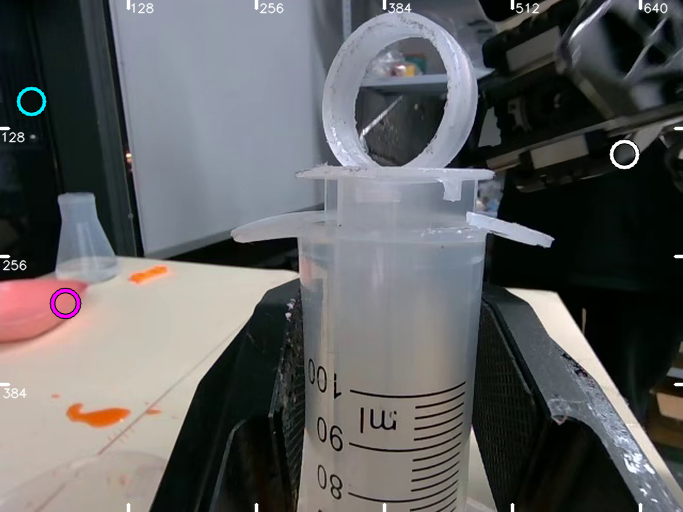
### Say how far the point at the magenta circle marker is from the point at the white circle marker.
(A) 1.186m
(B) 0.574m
(B) 0.574m

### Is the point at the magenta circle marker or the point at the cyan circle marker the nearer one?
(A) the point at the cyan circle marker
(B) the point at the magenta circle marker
(B) the point at the magenta circle marker

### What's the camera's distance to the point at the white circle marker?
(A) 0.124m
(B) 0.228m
(A) 0.124m

